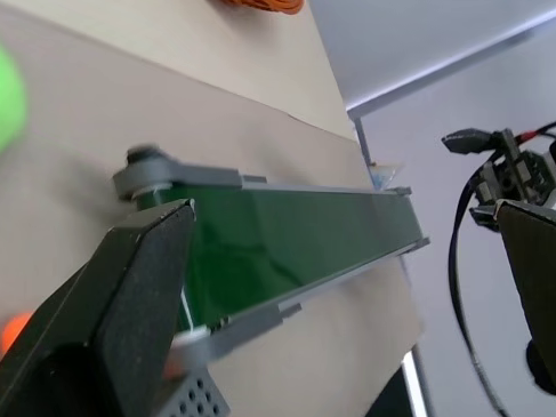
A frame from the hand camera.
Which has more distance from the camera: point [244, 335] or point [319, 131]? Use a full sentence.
Checking point [319, 131] against point [244, 335], the farther from the camera turns out to be point [319, 131].
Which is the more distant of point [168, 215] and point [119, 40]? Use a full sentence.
Comparing point [119, 40] and point [168, 215], the more distant object is point [119, 40].
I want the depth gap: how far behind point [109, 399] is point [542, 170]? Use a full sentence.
The range offset of point [542, 170] beyond point [109, 399] is 12.9 inches.
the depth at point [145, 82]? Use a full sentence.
The estimated depth of point [145, 82] from the camera is 14.1 inches.
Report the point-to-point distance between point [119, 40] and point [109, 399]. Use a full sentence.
distance from point [119, 40] to point [109, 399] is roughly 13.3 inches
